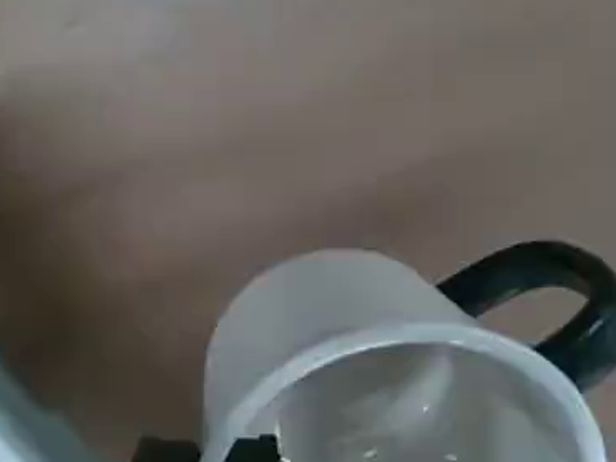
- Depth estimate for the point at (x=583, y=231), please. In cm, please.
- 50.4 cm
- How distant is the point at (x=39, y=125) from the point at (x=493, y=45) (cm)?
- 32.3 cm
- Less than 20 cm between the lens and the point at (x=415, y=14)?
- Nope
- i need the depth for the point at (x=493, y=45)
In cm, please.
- 45.7 cm
